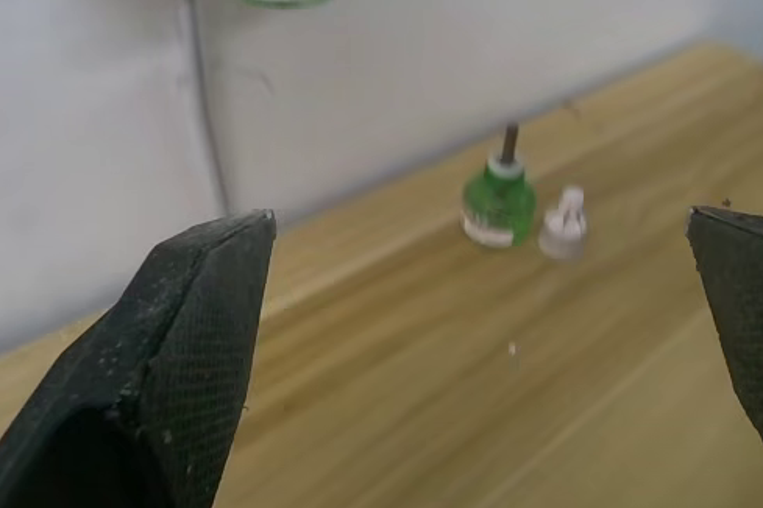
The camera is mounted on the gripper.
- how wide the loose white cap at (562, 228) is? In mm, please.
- 25 millimeters
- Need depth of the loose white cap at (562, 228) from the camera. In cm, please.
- 36.8 centimeters
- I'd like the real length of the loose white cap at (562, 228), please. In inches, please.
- 1.6 inches
